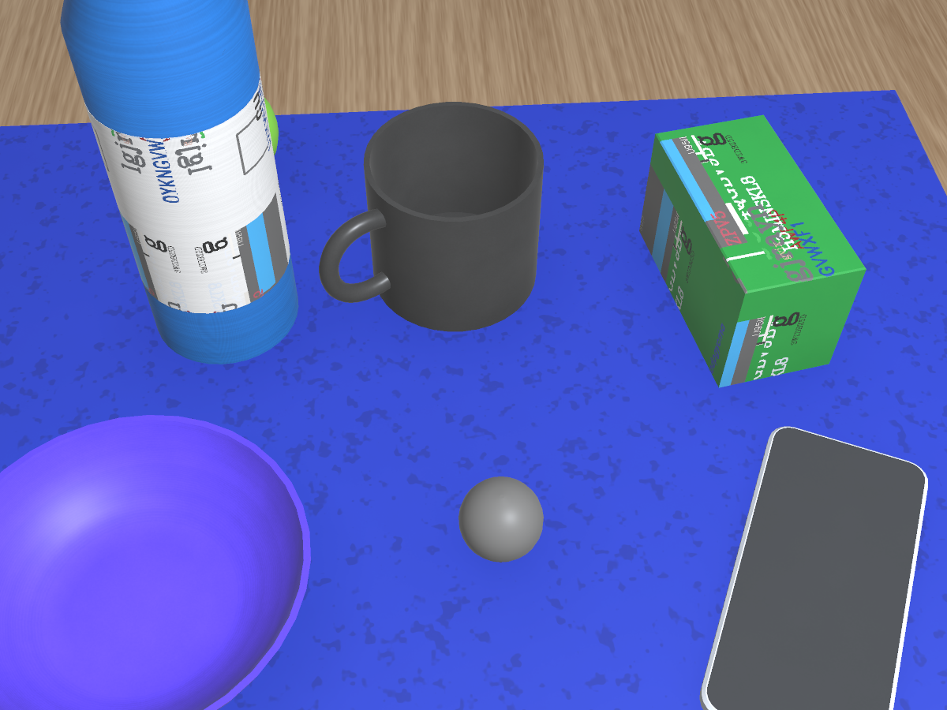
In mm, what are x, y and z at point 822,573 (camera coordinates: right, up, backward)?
(155, -97, -506)

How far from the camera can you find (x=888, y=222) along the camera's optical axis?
0.659 m

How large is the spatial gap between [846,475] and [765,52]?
4.707 ft

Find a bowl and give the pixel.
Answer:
(145, 567)

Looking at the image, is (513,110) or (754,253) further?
(513,110)

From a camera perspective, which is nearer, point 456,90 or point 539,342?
point 539,342

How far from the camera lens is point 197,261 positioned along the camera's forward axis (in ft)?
1.742

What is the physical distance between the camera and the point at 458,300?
23.07 inches

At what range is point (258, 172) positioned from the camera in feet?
1.695

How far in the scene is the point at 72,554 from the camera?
20.23 inches

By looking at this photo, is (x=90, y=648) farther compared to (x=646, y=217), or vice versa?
(x=646, y=217)

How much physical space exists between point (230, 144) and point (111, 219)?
19.7 centimetres

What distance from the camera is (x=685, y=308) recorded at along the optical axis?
0.605 metres

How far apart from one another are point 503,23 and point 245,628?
5.087 ft

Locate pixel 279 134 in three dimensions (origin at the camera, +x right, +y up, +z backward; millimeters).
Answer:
(-120, 137, -706)

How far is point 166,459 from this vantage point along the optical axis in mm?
526

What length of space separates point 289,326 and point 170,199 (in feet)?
0.395

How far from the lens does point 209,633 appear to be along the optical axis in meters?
0.491

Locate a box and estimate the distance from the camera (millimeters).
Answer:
[747,250], 542 millimeters
